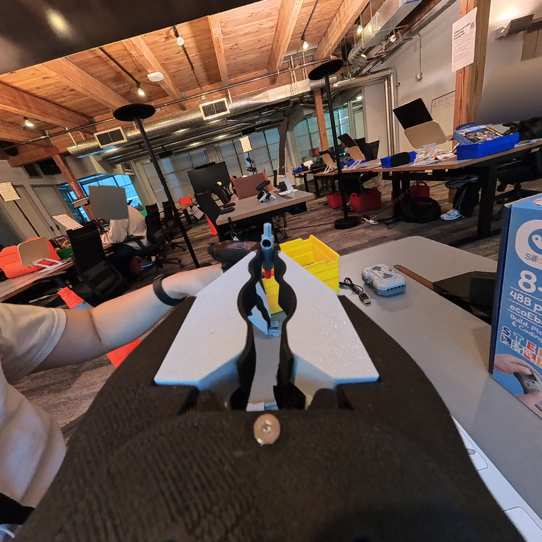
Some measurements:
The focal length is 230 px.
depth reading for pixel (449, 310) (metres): 0.42
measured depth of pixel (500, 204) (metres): 2.53
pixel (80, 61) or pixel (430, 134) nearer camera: pixel (430, 134)
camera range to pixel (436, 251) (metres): 0.62
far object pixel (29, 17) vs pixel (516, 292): pixel (29, 17)
